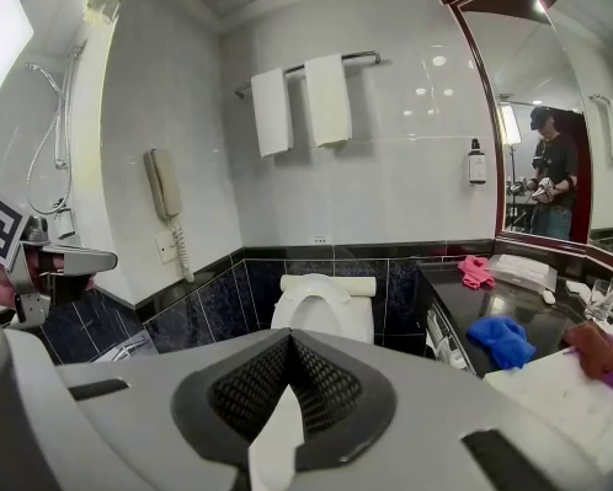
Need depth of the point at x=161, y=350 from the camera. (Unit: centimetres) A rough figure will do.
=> Approx. 45 centimeters
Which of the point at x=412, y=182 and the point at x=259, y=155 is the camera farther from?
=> The point at x=259, y=155
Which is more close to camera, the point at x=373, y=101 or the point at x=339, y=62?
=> The point at x=339, y=62
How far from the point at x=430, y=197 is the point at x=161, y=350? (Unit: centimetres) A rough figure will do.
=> Approx. 108 centimeters
